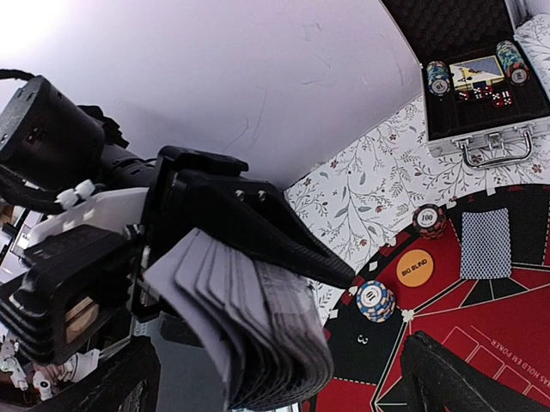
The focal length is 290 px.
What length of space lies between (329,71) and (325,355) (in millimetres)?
522

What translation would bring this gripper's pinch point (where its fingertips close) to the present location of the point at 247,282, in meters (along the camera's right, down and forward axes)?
(-0.011, -0.026, 0.002)

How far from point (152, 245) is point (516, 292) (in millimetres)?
335

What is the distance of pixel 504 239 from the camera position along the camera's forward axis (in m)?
0.26

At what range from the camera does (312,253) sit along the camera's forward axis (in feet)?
0.40

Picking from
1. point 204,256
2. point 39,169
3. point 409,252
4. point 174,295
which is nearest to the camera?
point 174,295

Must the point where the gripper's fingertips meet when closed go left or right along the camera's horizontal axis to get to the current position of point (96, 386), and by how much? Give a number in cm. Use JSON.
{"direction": "left", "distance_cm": 5.0}

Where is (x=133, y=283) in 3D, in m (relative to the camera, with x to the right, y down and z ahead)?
(-0.078, 0.043, 0.143)

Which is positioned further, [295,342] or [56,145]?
[56,145]

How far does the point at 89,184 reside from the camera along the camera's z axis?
9.9cm

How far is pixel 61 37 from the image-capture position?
0.38 m

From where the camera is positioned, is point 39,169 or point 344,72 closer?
point 39,169

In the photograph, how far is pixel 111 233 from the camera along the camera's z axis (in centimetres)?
9.5

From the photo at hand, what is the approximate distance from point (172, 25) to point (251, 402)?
0.52 metres

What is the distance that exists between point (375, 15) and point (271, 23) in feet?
0.62

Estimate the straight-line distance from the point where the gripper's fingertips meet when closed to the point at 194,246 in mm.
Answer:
49

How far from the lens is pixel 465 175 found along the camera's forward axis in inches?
13.48

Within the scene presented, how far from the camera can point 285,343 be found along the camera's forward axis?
0.08 m

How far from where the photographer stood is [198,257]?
0.315ft

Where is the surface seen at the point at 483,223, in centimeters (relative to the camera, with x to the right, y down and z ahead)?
(25.0, 2.3, 29.2)

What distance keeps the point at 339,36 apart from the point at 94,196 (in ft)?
1.64

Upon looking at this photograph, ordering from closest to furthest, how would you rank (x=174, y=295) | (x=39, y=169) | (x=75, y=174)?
(x=174, y=295) → (x=39, y=169) → (x=75, y=174)

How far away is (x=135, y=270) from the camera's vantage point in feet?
0.46

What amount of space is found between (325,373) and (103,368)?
6.8 cm

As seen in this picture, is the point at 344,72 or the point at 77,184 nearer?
the point at 77,184

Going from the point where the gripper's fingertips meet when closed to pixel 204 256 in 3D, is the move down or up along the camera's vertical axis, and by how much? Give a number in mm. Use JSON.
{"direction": "up", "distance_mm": 34}

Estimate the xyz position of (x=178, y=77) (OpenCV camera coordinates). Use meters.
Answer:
(-0.180, -0.232, 0.482)
